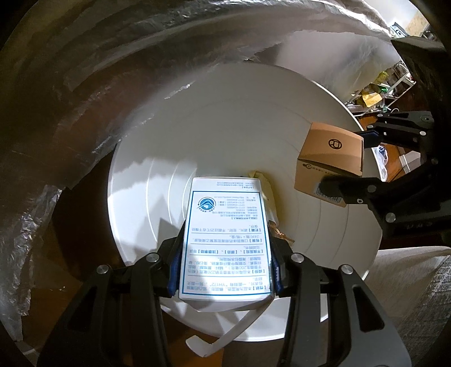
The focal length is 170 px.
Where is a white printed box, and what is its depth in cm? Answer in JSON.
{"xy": [225, 240], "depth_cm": 8.1}
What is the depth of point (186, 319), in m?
0.091
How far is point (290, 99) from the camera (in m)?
0.177
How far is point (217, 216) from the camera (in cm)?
8.9
